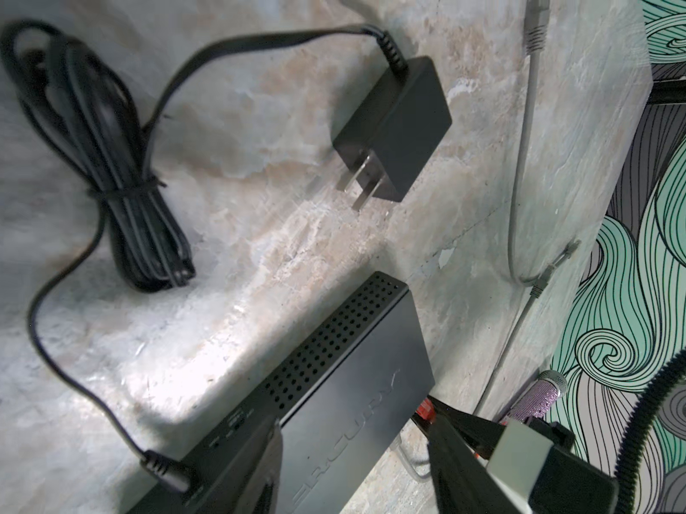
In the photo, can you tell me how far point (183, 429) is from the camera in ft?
0.417

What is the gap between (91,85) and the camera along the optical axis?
68mm

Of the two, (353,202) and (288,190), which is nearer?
(288,190)

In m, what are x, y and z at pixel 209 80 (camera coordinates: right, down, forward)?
(-0.044, -0.055, 0.099)

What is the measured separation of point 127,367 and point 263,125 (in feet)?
0.318

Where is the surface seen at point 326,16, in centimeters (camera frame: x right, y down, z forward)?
(-0.6, -8.9, 11.7)

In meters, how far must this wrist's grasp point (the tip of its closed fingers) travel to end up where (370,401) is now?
0.081

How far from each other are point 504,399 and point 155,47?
56.0cm

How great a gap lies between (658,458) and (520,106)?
0.764 meters

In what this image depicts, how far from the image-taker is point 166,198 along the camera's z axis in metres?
0.101

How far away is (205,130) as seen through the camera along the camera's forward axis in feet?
0.335

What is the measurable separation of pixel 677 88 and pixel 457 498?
0.831 meters

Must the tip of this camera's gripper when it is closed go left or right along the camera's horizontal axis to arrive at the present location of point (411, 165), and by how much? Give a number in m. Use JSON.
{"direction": "right", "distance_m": 0.029}

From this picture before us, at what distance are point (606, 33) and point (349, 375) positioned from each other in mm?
427

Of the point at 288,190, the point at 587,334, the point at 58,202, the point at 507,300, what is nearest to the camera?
the point at 58,202

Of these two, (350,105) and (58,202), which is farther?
(350,105)

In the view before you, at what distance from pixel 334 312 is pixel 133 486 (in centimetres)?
10.9

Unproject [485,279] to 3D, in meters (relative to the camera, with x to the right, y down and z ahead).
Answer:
(0.143, 0.022, 0.282)

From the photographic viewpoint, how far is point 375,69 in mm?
138

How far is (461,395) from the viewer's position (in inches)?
12.89

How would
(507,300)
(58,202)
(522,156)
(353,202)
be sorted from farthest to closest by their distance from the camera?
1. (507,300)
2. (522,156)
3. (353,202)
4. (58,202)

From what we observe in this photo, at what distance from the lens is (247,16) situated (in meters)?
0.101

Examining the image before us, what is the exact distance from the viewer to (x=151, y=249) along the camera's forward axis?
87mm

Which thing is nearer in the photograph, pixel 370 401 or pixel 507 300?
pixel 370 401

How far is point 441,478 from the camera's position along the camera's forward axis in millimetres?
80

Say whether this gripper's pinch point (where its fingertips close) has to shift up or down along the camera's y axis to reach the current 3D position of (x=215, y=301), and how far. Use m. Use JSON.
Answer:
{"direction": "up", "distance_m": 0.036}

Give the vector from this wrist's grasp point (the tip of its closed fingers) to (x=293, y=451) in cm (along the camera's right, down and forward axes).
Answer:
(-2.6, 3.4, 4.4)
